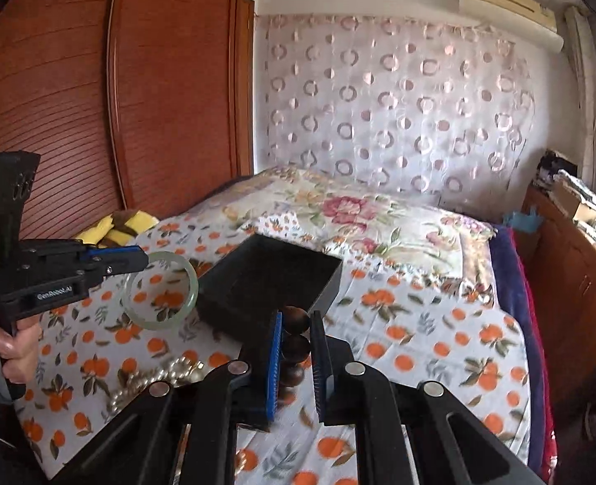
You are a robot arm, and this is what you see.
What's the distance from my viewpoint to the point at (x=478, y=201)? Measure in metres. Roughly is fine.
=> 1.67 m
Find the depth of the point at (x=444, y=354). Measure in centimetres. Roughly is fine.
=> 24 cm
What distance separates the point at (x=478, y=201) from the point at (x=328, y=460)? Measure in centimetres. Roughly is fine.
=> 215 cm
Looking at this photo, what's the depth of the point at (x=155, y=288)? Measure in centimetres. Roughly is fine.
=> 32 cm
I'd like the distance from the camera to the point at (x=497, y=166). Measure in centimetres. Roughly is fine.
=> 146 cm
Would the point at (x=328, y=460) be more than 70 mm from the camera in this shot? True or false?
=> true
